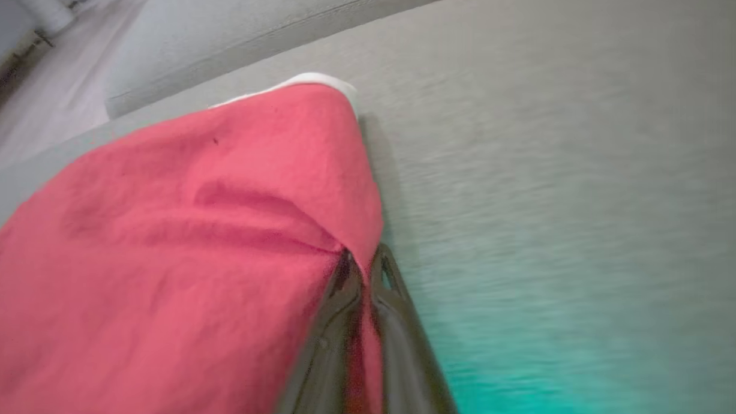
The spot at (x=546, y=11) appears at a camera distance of 189 mm.
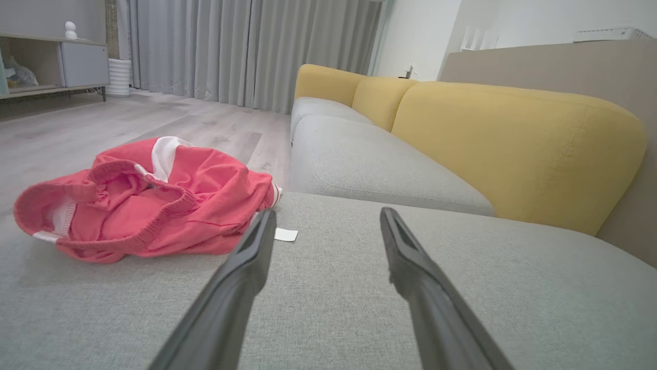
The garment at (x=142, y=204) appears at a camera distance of 263 mm.
